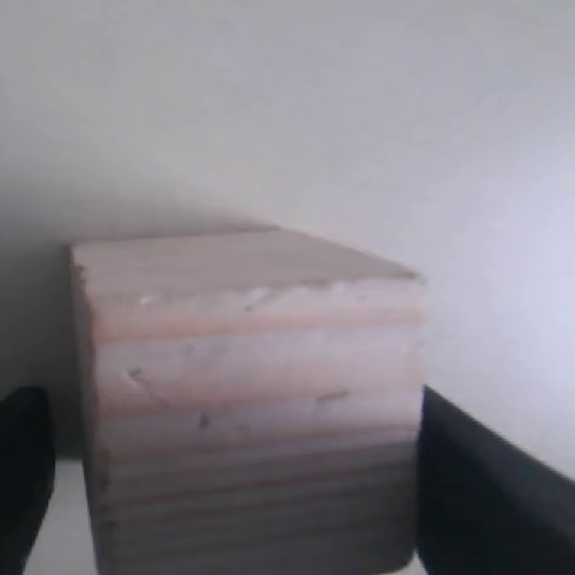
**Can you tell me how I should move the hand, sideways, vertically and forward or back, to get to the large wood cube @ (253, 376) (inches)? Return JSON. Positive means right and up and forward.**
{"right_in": 0.1, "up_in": 1.2, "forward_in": -1.2}

